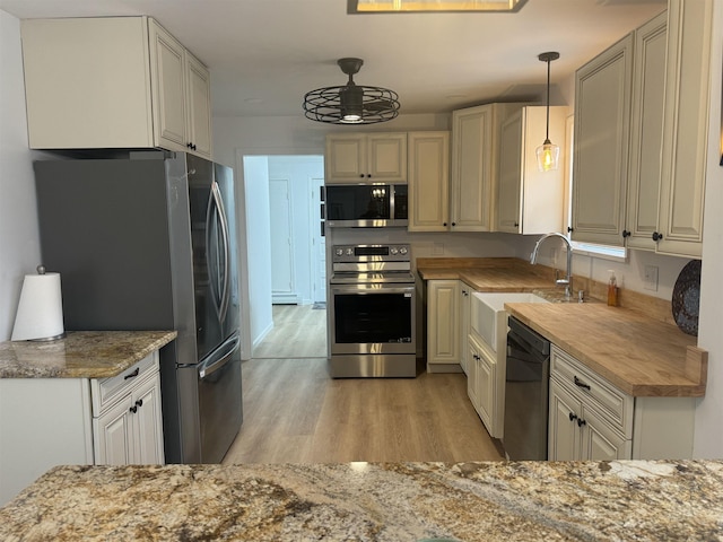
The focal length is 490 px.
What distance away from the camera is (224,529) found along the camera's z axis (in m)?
0.78

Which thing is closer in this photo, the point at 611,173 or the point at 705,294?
the point at 705,294

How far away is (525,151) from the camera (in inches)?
136

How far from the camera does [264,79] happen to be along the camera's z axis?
11.2 ft

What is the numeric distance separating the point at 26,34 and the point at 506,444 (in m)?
3.17

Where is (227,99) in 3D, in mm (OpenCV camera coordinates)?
(-1088, -1391, 3988)

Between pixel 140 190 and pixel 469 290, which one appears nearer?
pixel 140 190

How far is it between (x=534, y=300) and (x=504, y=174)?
118cm

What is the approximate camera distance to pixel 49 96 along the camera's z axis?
7.66 ft

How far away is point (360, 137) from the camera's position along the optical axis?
14.5 feet

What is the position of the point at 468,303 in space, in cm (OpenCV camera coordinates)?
(87, 26, 398)

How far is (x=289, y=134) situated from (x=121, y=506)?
4.25 metres

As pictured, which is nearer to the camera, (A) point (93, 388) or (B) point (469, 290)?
(A) point (93, 388)

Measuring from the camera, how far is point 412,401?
3.80 m

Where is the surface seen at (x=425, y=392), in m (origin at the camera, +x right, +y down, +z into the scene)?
(0.52, 0.99, 4.00)

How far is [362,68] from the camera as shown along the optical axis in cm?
314

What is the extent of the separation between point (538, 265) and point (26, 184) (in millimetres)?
3550

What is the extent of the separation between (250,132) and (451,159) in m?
1.93

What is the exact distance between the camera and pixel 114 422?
188 centimetres

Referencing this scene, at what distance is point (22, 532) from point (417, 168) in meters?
4.06

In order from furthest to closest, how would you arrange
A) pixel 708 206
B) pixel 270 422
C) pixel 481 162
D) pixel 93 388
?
pixel 481 162 → pixel 270 422 → pixel 93 388 → pixel 708 206

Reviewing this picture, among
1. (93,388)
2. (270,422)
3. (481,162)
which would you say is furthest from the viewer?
(481,162)

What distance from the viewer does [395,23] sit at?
2.38 m
